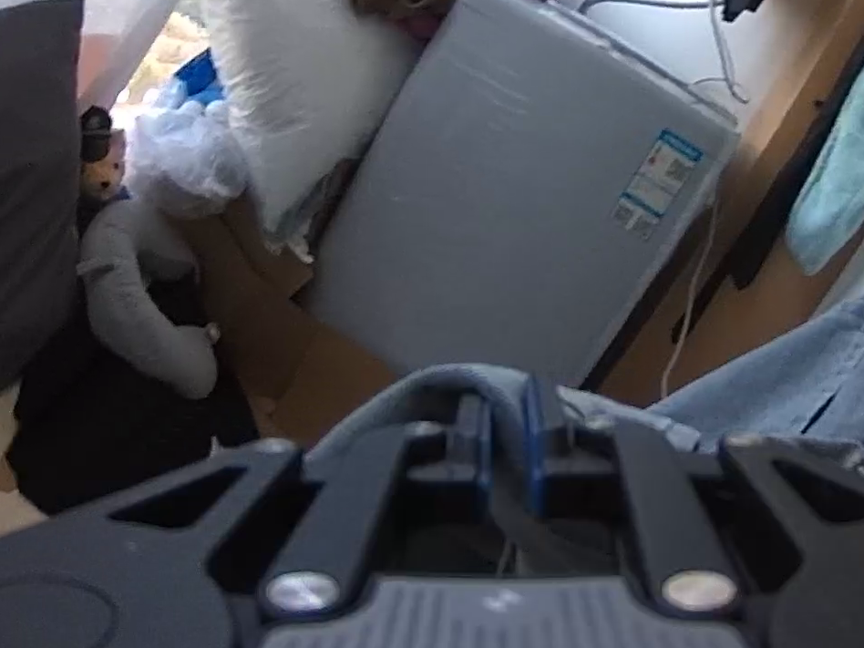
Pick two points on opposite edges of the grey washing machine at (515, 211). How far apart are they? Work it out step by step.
Physical size ≈ 43.6 cm
Edge pixels: (379, 129), (645, 290)
Size in the image = √((645 − 379)² + (290 − 129)²) = 311 px
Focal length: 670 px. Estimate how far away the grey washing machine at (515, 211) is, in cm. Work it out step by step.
Distance from the camera = focal length × physical size / size in the image = 670 × 43.6 / 311 = 93.9 cm
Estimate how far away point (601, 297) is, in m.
0.904
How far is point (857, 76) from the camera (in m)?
0.989
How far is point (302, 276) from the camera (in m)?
0.942
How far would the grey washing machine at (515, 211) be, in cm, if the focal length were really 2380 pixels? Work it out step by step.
Distance from the camera = focal length × physical size / size in the image = 2380 × 43.6 / 311 = 333.7 cm
